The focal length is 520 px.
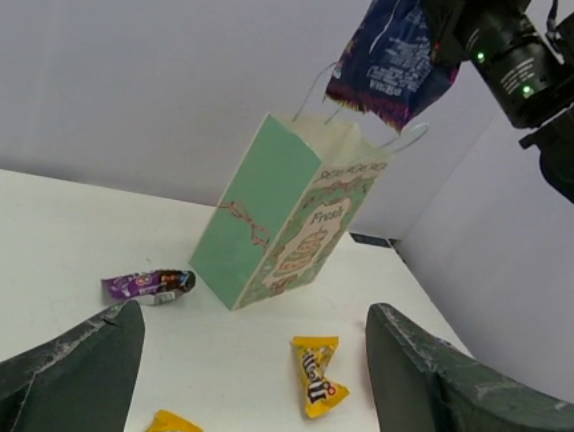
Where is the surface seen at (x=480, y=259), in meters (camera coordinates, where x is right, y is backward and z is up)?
(0.389, -1.060, -0.088)

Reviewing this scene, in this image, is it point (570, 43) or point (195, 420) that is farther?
point (195, 420)

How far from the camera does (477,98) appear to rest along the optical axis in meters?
1.047

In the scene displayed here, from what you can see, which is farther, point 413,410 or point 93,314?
point 93,314

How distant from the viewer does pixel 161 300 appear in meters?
0.697

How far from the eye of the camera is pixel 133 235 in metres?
0.796

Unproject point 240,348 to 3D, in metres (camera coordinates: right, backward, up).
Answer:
(-0.064, -0.706, -0.182)

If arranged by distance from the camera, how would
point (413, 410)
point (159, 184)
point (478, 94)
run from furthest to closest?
point (478, 94) → point (159, 184) → point (413, 410)

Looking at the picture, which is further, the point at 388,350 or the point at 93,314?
the point at 93,314

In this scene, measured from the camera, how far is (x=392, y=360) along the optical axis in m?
0.114

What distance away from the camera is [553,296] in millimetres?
925

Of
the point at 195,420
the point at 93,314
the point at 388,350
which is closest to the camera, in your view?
the point at 388,350

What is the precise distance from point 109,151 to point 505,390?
0.829 metres

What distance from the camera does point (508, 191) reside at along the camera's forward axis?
1.036m

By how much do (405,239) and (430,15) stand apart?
0.756m

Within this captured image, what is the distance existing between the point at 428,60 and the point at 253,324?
426 mm

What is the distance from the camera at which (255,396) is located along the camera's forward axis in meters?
0.648

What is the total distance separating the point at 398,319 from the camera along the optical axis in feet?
0.405

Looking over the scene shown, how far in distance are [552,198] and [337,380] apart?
535mm

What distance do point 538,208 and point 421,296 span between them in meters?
0.273

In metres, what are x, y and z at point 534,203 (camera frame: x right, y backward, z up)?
(0.461, -0.987, 0.023)

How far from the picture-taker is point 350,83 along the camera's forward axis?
0.623m

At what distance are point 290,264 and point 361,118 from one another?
337mm
